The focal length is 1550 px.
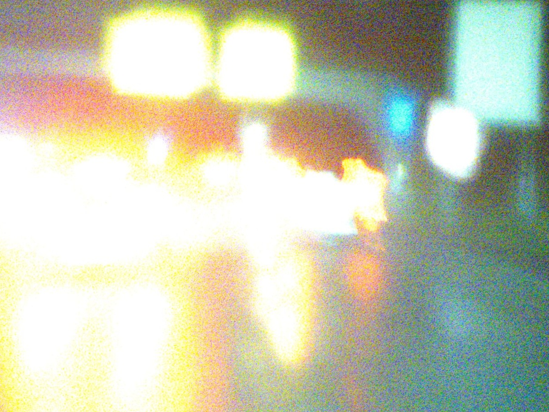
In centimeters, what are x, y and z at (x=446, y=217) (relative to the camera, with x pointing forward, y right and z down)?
(3740, 414, 27)

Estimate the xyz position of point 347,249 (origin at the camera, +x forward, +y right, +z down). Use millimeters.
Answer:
(28408, 1339, 794)

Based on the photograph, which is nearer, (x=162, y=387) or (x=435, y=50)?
(x=162, y=387)

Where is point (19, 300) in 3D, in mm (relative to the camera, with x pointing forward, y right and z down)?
(19398, -3172, 1160)

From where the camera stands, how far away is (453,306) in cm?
3737

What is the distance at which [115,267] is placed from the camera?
19519 mm

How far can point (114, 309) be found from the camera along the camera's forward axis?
19565mm

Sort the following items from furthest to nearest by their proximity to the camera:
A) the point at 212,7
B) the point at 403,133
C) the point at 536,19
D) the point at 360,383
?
the point at 212,7 > the point at 403,133 > the point at 536,19 > the point at 360,383

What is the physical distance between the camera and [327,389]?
10.8 metres

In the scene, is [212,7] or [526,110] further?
[212,7]

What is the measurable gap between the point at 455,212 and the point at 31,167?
1093 centimetres

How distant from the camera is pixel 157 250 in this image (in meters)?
19.7

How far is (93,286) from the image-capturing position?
1945 cm

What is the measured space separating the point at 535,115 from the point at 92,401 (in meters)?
27.6

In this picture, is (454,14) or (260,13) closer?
(454,14)

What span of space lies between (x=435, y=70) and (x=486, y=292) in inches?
214

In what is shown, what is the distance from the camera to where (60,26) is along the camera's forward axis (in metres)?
77.1

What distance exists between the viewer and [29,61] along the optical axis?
7770 centimetres

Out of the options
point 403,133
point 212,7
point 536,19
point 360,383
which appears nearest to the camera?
point 360,383

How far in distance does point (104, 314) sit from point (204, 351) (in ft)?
23.0

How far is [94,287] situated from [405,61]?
1920 centimetres

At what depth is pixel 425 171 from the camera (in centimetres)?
3745

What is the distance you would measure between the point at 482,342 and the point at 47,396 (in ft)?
90.9
